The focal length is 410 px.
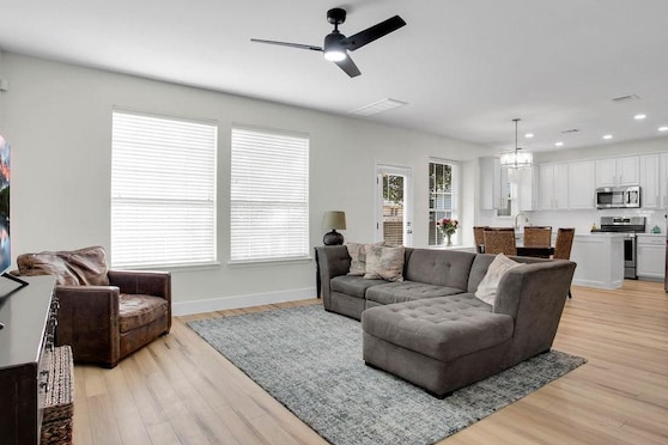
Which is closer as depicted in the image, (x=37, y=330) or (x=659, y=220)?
(x=37, y=330)

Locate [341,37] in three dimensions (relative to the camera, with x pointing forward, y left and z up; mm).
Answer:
(2790, -52, 1285)

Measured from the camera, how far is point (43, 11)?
285 centimetres

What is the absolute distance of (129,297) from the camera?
3.60m

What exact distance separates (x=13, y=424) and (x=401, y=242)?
6290 millimetres

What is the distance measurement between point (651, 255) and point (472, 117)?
4406 mm

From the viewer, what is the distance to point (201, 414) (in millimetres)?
2347

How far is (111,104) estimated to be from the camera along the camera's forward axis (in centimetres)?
410

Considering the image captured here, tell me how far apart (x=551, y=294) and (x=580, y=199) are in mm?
6387

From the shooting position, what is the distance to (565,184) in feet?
28.8

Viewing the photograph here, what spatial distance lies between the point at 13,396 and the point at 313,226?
468 cm

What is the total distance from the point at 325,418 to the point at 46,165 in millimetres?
3484

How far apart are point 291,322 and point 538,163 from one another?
7.39 metres

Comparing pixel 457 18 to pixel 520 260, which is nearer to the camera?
pixel 457 18

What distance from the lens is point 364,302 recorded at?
4.29m

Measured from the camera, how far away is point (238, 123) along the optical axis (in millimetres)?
4970

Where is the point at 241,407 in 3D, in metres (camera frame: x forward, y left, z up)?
(2.45, 0.56, -1.11)

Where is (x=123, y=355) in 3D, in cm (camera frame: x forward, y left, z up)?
(316, 166, -105)

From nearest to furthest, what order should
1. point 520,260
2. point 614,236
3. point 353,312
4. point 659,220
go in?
1. point 520,260
2. point 353,312
3. point 614,236
4. point 659,220

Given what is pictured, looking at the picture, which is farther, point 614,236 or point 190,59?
point 614,236

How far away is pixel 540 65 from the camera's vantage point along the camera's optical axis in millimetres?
3994

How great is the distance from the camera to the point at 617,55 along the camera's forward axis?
3762 millimetres

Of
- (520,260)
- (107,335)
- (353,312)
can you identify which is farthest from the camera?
(353,312)
